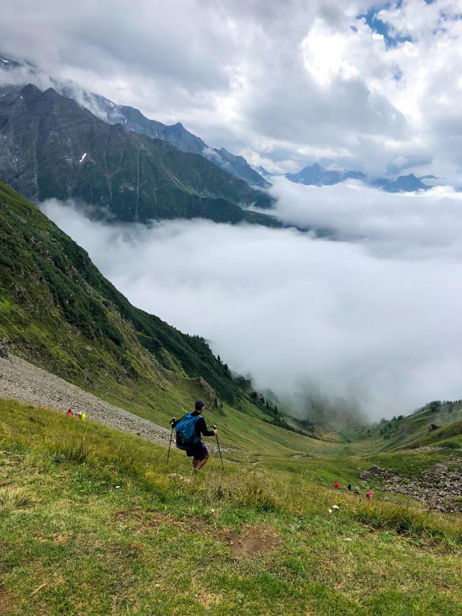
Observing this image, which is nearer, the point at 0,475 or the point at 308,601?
the point at 308,601

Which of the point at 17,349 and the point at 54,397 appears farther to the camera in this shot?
the point at 17,349

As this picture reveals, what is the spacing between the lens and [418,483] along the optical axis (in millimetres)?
60844

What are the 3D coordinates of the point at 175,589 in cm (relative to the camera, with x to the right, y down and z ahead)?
(-113, 581, 743)

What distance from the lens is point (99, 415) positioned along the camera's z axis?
2069 inches

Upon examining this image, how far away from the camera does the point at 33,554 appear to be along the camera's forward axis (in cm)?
791

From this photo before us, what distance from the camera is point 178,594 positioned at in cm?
730

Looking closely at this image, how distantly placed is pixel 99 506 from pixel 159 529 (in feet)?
6.97

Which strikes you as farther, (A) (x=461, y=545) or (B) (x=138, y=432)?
(B) (x=138, y=432)

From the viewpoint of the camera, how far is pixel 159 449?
98.0 feet

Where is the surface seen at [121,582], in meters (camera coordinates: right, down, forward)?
(-2.28, 5.71, 7.50)

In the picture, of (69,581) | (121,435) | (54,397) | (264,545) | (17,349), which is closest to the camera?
(69,581)

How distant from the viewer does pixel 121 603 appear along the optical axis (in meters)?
7.01

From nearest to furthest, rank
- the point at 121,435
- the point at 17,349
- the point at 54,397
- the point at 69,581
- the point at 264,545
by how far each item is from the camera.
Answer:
the point at 69,581 → the point at 264,545 → the point at 121,435 → the point at 54,397 → the point at 17,349

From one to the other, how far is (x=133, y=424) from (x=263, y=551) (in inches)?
2219

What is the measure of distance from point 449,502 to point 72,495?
51.8 metres

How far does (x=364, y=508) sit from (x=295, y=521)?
2.98 m

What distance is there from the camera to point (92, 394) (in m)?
76.0

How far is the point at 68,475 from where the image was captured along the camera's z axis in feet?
40.6

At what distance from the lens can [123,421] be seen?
6041 centimetres

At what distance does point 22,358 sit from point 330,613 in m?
67.1

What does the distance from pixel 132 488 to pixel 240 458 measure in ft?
213

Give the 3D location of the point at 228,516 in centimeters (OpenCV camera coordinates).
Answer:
(-6, 638, 1105)
